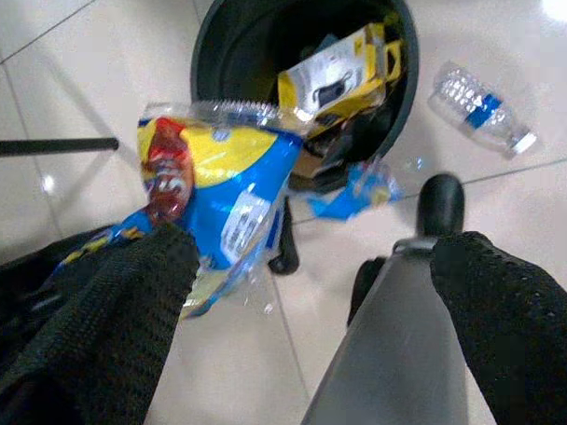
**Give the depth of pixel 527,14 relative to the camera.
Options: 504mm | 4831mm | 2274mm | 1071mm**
504mm

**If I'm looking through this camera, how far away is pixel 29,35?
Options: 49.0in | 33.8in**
33.8in

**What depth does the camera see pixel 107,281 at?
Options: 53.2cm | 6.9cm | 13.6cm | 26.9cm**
6.9cm

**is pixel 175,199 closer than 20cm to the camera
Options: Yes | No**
Yes

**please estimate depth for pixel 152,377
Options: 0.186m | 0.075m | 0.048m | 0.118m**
0.075m

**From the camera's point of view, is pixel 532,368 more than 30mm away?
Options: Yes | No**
Yes

